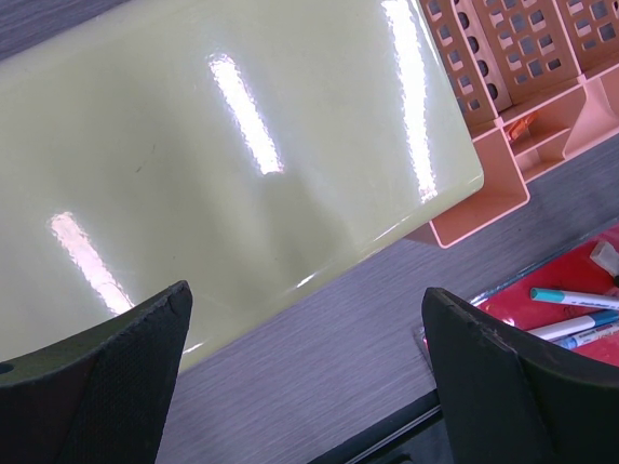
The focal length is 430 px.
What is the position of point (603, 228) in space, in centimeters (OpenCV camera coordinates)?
(30.8, -0.3, 43.2)

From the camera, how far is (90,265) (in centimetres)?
17.7

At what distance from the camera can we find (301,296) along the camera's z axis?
0.20 m

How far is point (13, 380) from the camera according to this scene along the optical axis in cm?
6.7

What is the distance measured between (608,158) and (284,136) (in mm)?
410

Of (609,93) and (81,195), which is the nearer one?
(81,195)

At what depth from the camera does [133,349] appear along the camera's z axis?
0.10 meters

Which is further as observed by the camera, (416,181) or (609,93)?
(609,93)

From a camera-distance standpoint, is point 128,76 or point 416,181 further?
point 416,181

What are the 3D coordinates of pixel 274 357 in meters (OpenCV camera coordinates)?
(-0.031, 0.114, 0.386)

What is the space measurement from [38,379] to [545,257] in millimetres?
459

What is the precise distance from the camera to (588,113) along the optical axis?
396mm

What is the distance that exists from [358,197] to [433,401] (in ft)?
1.01

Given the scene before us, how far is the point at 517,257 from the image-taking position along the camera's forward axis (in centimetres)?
42.2

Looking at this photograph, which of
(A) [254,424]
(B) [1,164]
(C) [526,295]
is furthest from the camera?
(C) [526,295]

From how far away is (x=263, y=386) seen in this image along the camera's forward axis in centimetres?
38.6

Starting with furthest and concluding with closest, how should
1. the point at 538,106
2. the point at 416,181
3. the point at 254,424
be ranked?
the point at 254,424, the point at 538,106, the point at 416,181

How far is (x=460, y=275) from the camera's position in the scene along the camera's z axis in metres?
0.41

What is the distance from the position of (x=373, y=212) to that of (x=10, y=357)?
0.17 m

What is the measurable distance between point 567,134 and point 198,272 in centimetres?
33.9

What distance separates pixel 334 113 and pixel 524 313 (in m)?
0.33

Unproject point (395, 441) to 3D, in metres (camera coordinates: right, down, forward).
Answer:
(0.086, 0.208, 0.414)

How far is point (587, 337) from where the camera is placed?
40.9 cm
